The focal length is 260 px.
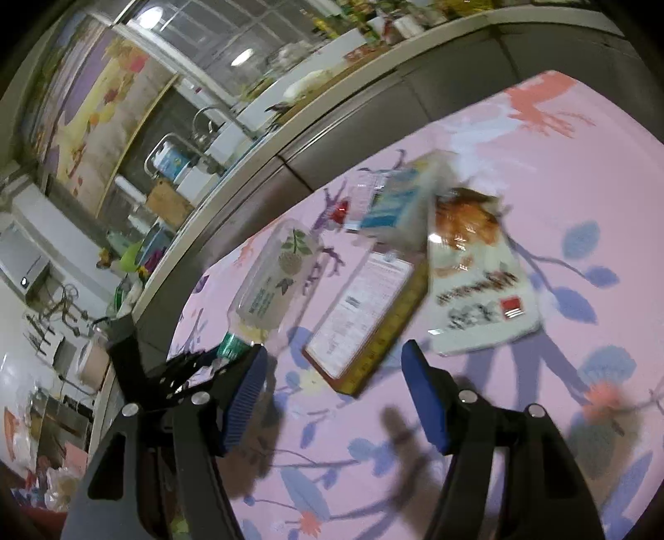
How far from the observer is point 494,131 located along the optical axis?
0.760ft

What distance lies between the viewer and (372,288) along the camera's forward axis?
211mm

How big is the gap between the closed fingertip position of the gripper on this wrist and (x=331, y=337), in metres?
0.085

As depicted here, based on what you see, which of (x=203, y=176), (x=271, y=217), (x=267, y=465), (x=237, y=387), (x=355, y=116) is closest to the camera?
(x=237, y=387)

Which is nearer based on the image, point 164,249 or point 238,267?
point 238,267

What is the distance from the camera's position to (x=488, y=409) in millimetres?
65

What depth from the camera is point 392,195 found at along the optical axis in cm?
22.8

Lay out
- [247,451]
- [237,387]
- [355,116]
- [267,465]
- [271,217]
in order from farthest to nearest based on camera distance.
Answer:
[271,217], [355,116], [247,451], [267,465], [237,387]

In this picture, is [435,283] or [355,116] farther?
[355,116]

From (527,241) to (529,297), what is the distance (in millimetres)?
48

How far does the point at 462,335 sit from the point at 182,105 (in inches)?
55.14

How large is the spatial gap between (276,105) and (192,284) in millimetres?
766

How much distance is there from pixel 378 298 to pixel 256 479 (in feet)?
0.777

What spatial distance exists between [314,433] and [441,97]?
76.2 cm

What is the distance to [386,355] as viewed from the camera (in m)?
0.197

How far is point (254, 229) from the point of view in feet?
2.342

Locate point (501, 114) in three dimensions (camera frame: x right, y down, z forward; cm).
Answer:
(23.1, -23.6, 23.7)

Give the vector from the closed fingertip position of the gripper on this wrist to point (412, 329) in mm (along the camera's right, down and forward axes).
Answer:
(61, -1, 65)

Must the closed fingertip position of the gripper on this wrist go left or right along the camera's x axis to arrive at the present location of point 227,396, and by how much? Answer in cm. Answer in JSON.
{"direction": "left", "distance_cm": 3.9}

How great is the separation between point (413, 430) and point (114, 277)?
6.303 feet

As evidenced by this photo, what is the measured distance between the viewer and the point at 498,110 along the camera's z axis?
24.3cm

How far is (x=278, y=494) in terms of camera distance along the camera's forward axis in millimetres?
187

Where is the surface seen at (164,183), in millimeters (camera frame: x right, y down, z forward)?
(-851, -505, 1000)

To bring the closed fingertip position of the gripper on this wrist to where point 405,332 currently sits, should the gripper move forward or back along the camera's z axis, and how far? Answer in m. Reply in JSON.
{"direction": "forward", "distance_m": 0.068}

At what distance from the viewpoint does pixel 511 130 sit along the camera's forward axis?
213 millimetres

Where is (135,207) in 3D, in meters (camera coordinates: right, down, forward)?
(-1.161, -0.453, 1.106)

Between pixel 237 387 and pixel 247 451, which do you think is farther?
pixel 247 451
